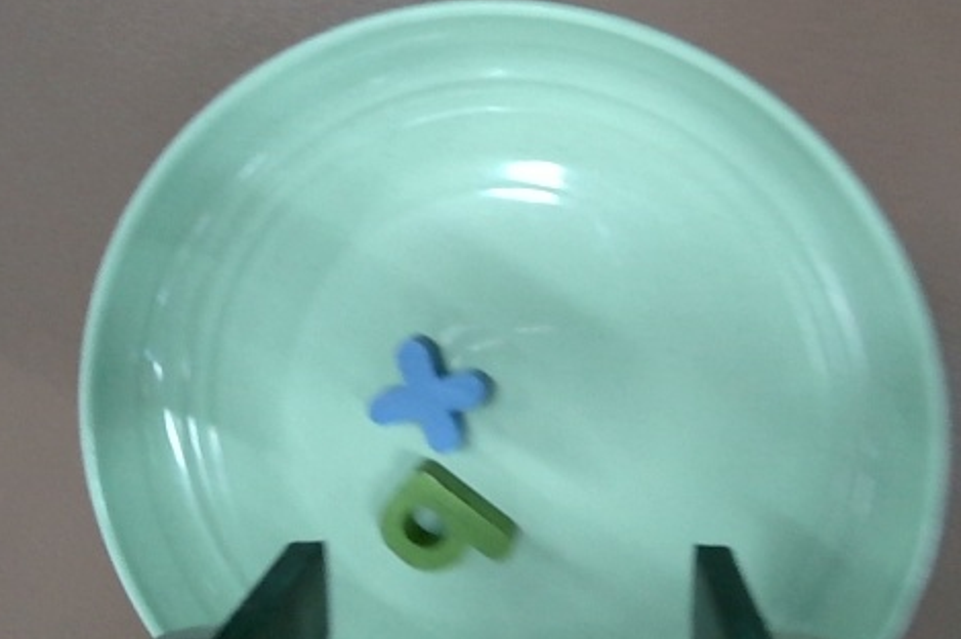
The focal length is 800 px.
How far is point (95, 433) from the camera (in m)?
0.190
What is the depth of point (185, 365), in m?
0.199
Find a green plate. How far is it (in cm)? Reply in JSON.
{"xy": [548, 191], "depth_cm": 19.0}
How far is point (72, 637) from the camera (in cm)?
23.0
